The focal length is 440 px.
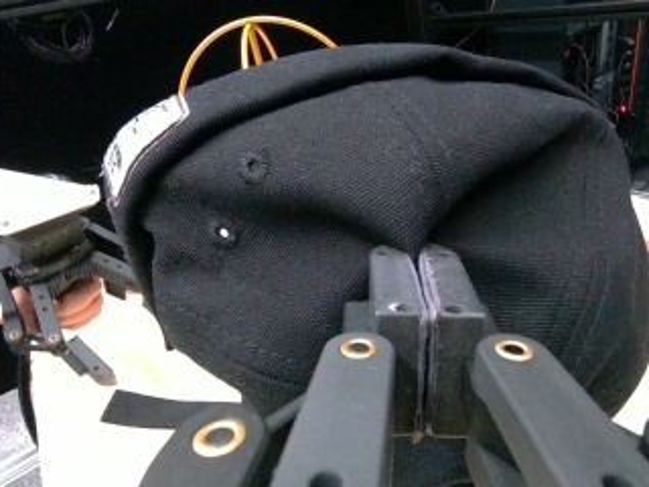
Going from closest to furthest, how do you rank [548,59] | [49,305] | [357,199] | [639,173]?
[357,199] < [49,305] < [548,59] < [639,173]

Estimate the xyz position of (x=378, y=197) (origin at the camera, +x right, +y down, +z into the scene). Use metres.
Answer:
(0.013, -0.011, 0.104)

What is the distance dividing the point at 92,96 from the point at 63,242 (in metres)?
0.929

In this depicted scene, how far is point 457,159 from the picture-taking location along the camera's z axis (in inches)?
4.17

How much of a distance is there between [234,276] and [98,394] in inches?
14.18

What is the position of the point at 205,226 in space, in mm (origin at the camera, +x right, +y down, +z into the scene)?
(-32, -5, 123)

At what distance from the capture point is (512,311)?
11.4 cm

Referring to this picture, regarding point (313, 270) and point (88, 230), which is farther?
point (88, 230)

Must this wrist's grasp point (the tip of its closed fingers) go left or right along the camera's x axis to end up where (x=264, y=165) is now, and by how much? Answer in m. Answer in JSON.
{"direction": "left", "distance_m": 0.034}

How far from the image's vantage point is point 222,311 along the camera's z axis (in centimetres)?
12.2

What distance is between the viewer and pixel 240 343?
11.7cm

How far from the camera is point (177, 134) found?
11.8 cm

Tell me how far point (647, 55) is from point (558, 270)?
1.923 meters

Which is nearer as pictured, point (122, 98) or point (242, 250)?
point (242, 250)

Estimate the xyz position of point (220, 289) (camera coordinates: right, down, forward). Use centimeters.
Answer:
(-2.8, 1.3, 12.5)

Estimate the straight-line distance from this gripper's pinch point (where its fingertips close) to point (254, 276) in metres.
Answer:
0.039

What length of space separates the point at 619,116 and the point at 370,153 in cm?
194.3

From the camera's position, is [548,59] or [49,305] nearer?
[49,305]

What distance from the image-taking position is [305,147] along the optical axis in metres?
0.113

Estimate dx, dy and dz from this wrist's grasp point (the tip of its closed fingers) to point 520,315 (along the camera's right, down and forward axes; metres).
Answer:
(0.033, 0.013, 0.002)

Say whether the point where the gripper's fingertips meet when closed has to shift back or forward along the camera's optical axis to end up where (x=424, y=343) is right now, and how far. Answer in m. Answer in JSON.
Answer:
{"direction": "back", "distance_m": 0.031}

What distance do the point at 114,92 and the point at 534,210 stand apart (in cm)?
122.7

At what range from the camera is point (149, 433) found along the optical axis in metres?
0.359

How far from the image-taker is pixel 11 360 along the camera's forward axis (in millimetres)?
1247

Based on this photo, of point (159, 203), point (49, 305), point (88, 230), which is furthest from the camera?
point (88, 230)

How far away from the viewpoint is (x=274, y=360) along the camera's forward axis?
0.365 ft

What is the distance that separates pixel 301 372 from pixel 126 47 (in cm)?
122.7
